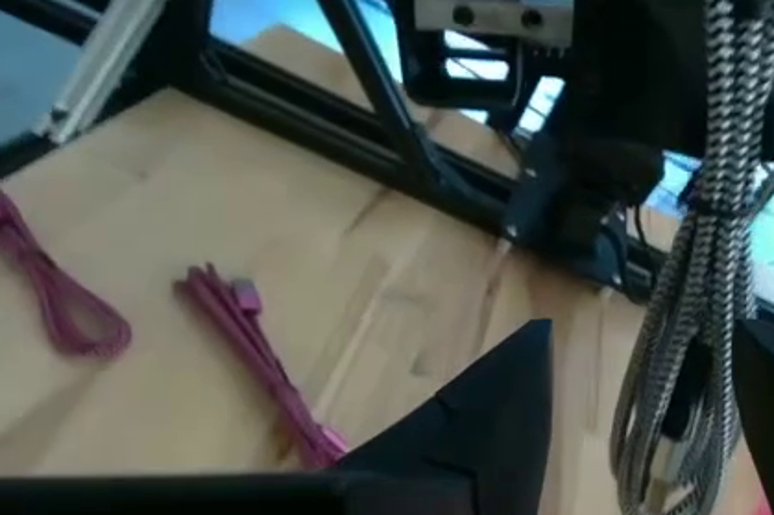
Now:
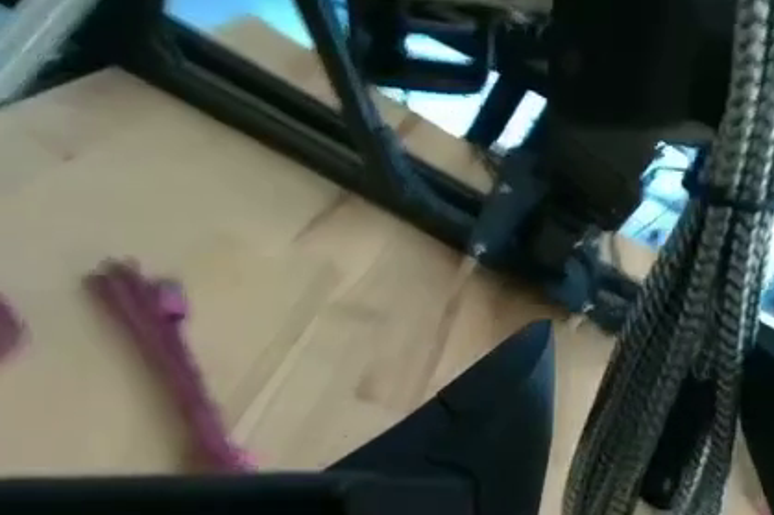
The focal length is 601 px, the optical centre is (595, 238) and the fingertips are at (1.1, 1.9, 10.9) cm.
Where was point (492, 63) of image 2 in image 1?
[520, 79]
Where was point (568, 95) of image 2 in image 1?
[587, 110]
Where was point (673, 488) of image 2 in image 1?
[686, 423]
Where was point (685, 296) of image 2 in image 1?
[685, 286]
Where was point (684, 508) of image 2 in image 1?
[693, 443]
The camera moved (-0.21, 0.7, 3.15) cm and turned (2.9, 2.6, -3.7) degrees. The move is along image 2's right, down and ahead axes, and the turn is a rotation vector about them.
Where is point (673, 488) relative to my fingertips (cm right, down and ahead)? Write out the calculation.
Match in image 1: (686, 423)
Lens distortion: small
With the camera's turn undone = (686, 423) rotated by (-2.9, -2.6, 3.7) degrees = (646, 460)
Disparity in y = 460 - 488 = -28 px
Pixels from centre = 460 - 238 = 222 px
Depth = (focal length · move down - pixels from centre · move ahead) / disparity = (601 · 0.7 - 222 · 3.15) / (-28) = (420.7 - 699.3) / (-28) = -278.6 / (-28) = 10.0 cm
Right of the camera = (x - centre x) · depth / focal length = (673 - 595) · 10.0 / 601 = 1.3 cm
Down from the camera = (y - centre y) · depth / focal length = (488 - 238) · 10.0 / 601 = 4.2 cm
Offset = (right, down, depth) - fingertips = (1.3, 4.2, 10.0) - (1.1, 1.9, 10.9) = (0.2, 2.3, -0.9) cm
Is that point where the fingertips would close? no
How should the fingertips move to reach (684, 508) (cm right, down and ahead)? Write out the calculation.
Match in image 1: (693, 443)
Lens distortion: small
With the camera's turn undone = (693, 443) rotated by (-2.9, -2.6, 3.7) degrees = (652, 481)
Disparity in x = 652 - 684 = -32 px
Pixels from centre = 652 - 595 = 57 px
Depth = (focal length · move right - pixels from centre · move ahead) / disparity = (601 · (-0.21) - 57 · 3.15) / (-32) = (-126.21 - 179.55) / (-32) = -305.76 / (-32) = 9.6 cm
Right of the camera = (x - centre x) · depth / focal length = (684 - 595) · 9.6 / 601 = 1.4 cm
Down from the camera = (y - centre y) · depth / focal length = (508 - 238) · 9.6 / 601 = 4.3 cm
Offset = (right, down, depth) - fingertips = (1.4, 4.3, 9.6) - (1.1, 1.9, 10.9) = (0.3, 2.4, -1.3) cm
Is that point where the fingertips would close? no
